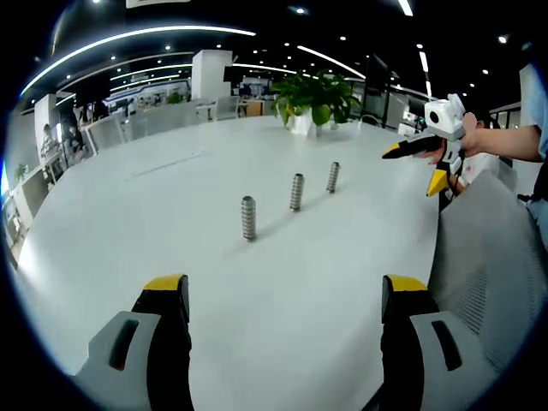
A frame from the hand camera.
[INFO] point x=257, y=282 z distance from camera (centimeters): 17.0
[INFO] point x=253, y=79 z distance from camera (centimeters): 504.4
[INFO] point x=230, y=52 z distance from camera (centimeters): 402.5
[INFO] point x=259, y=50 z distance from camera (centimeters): 431.1
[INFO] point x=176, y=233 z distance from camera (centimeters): 21.7
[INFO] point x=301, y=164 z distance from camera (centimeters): 44.3
